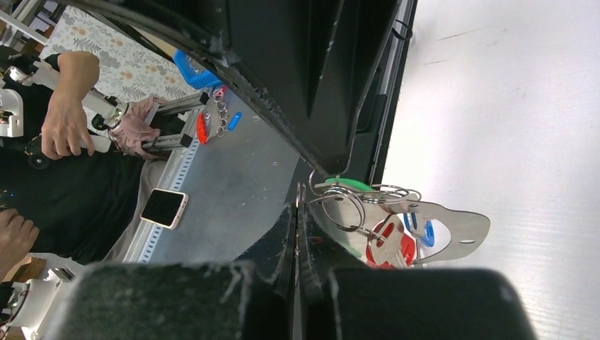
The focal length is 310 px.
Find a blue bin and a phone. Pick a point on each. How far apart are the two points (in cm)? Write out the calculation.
Blue bin: at (203, 79), depth ≈ 77.1 cm
Phone: at (165, 205), depth ≈ 68.3 cm
Gap in the image plane ≈ 31.3 cm
Depth gap = 77.1 - 68.3 = 8.8 cm
Straight-line distance = √(gap in the image plane² + depth gap²) = √(31.3² + 8.8²) = 32.5 cm
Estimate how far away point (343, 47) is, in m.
0.112
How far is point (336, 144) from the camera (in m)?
0.135
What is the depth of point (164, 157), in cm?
90.9
